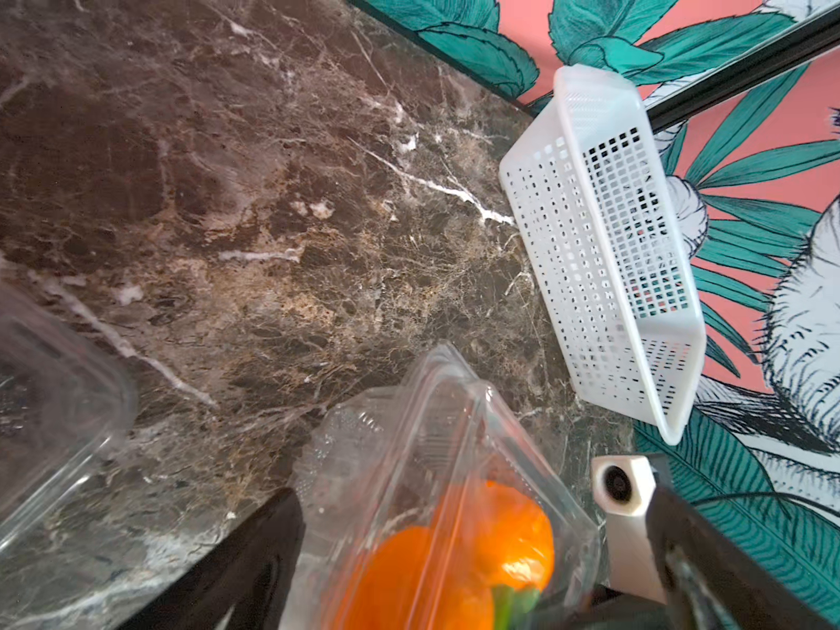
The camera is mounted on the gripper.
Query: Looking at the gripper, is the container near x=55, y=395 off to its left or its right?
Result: left
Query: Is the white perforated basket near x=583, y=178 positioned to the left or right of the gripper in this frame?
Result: right
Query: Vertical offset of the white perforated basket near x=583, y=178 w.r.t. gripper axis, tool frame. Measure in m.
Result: up: 0.044
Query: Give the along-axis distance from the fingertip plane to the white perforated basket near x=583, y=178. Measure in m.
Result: 0.242
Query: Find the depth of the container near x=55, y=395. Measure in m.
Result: 0.142
